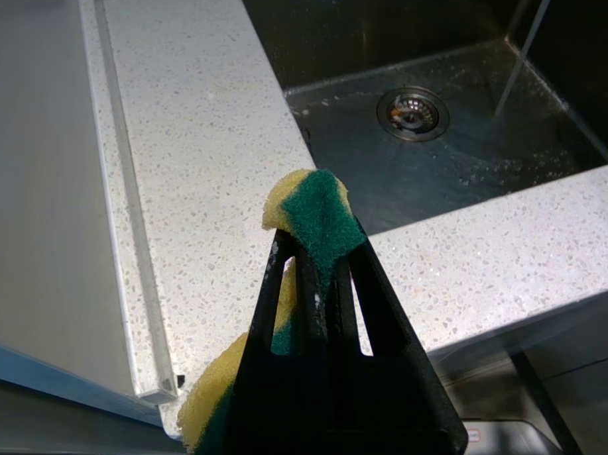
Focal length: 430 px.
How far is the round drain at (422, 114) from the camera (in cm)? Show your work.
Actual size: about 11.4 cm
Opposite edges: (376, 114), (448, 114)
Size in the image = 448 - 376 = 72 px
Distance from the camera = focal length * actual size / size in the image = 430 * 11.4 / 72 = 68.1 cm
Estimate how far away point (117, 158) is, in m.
0.341
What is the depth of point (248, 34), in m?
0.478
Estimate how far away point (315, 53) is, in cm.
66.9
